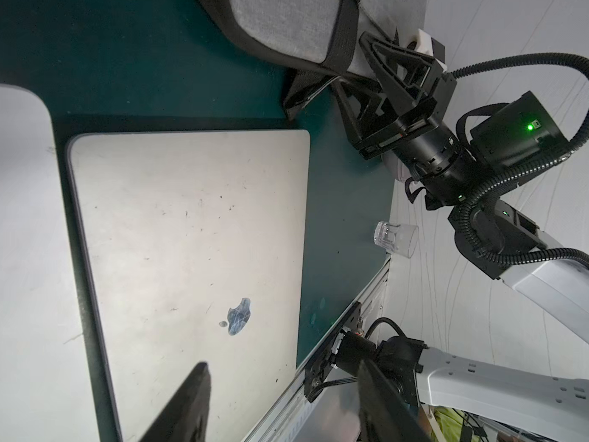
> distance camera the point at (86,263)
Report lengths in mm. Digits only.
141
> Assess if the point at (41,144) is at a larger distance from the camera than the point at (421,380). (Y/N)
N
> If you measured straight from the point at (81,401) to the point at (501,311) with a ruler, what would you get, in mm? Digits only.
752
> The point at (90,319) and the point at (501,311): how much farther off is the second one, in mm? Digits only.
490
